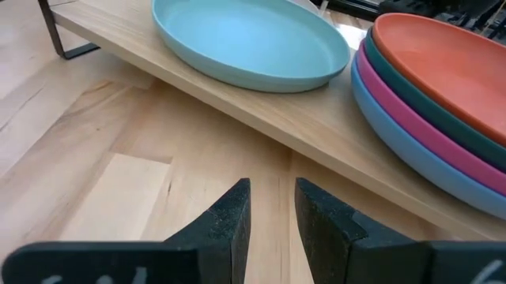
Operator: Should the gripper move right or left so that it ends up closer to the pink plate located at (428, 135)?
Robot: Right.
Operator: Which way must the pink plate located at (428, 135) move to reach the light-blue plate located at (258, 43), left or right?
Robot: Left.
Operator: In the frame, which way do you look from the pink plate located at (428, 135) to find the light-blue plate located at (258, 43): down or up?
Robot: Up.
Operator: Answer farther or closer: relative to the camera, which way must the pink plate located at (428, 135) move to reach the light-blue plate located at (258, 43)?
Robot: Farther.
